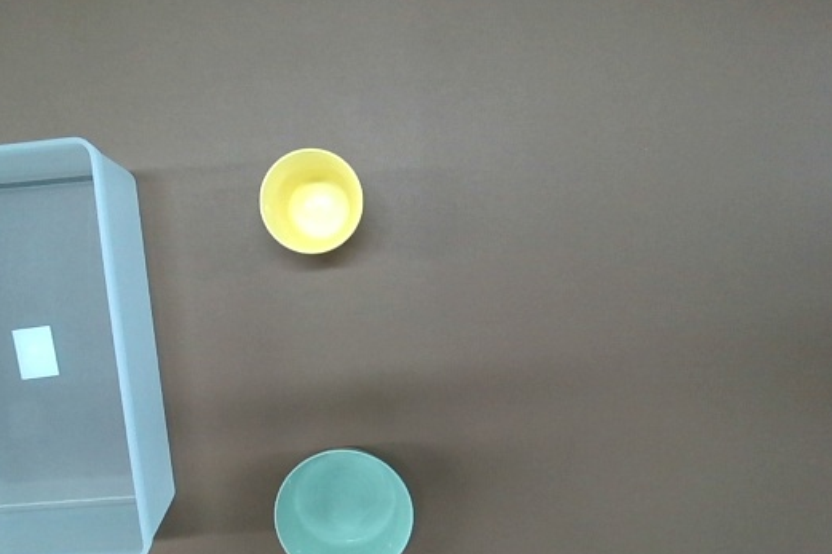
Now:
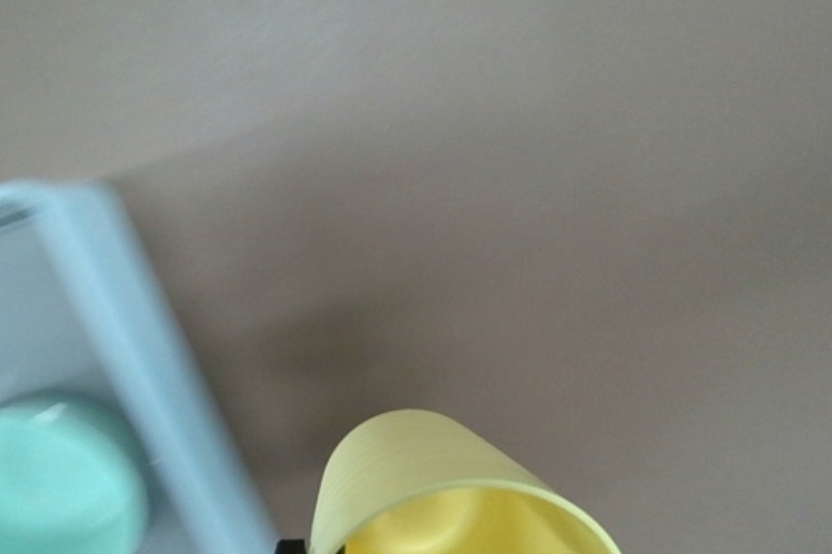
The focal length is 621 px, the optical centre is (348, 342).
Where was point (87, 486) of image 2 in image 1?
[53, 360]
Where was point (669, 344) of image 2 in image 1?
[473, 371]
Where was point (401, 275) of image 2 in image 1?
[296, 272]
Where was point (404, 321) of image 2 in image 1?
[292, 304]
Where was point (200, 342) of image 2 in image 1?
[157, 281]
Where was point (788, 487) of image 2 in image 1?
[555, 515]
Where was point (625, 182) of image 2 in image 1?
[452, 249]
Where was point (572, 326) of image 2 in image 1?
[405, 338]
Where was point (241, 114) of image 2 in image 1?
[221, 148]
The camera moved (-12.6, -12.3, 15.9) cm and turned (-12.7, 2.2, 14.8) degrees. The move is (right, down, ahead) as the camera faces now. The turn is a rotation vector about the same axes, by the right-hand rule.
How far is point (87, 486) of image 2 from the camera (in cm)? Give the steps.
Same point in image 1: (53, 360)
Lens distortion: small
Corrected for the turn = (53, 360) rotated by (12.7, -2.2, -14.8) degrees = (19, 302)
Shift in y = 302 - 486 = -184 px
Pixels from centre = 302 - 342 = -40 px
Depth = (focal length * move down - pixels from centre * move ahead) / shift = (621 * (-12.3) - (-40) * 15.9) / (-184) = (-7638.3 - (-636)) / (-184) = -7002.3 / (-184) = 38.1 cm
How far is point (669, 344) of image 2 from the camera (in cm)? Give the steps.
Same point in image 1: (473, 371)
Lens distortion: small
Corrected for the turn = (473, 371) rotated by (12.7, -2.2, -14.8) degrees = (436, 203)
Shift in x = 436 - 669 = -233 px
Pixels from centre = 436 - 348 = 88 px
Depth = (focal length * move right - pixels from centre * move ahead) / shift = (621 * (-12.6) - 88 * 15.9) / (-233) = (-7824.6 - 1399.2) / (-233) = -9223.8 / (-233) = 39.6 cm
